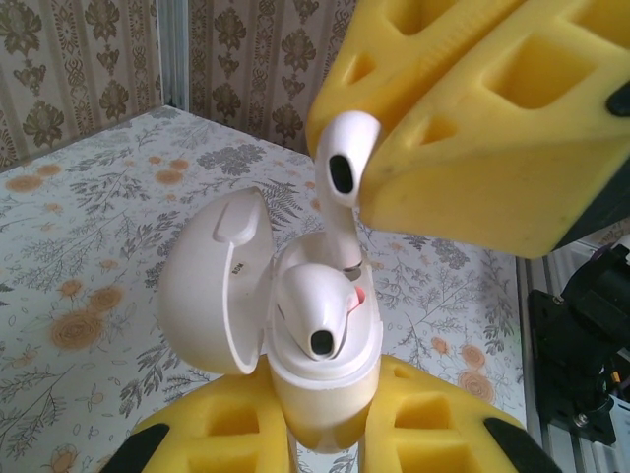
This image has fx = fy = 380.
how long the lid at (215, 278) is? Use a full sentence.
The physical length of the lid at (215, 278) comes to roughly 1.2 inches.
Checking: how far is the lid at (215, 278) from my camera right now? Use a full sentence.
The camera sees the lid at (215, 278) at a depth of 2.2 inches.
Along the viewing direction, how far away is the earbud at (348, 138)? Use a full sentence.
Relative to the camera, the earbud at (348, 138) sits at a depth of 2.3 inches.
